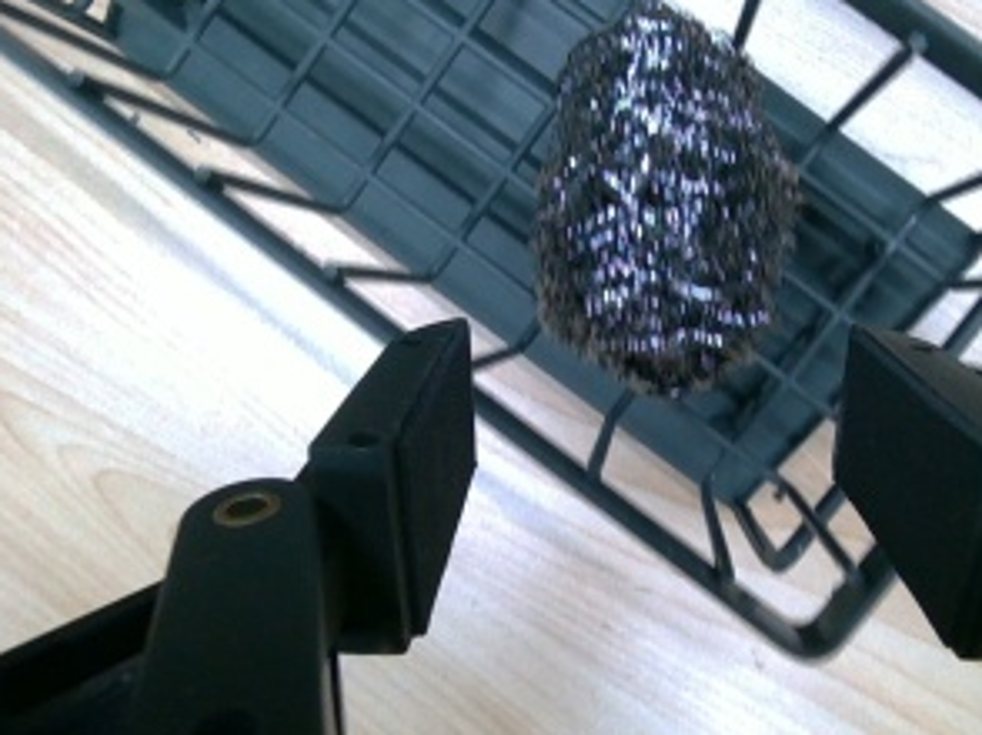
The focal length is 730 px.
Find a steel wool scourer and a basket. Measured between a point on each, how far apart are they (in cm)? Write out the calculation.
Steel wool scourer: pixel (666, 202), depth ≈ 12.6 cm
Basket: pixel (305, 85), depth ≈ 19.7 cm
Gap in the image plane ≈ 10.2 cm
Depth gap = 19.7 − 12.6 = 7.1 cm
Straight-line distance = √(gap in the image plane² + depth gap²) = √(10.2² + 7.1²) = 12.4 cm
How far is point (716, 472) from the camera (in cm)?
20.0
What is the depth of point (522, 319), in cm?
20.0
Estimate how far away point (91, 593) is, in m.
0.23
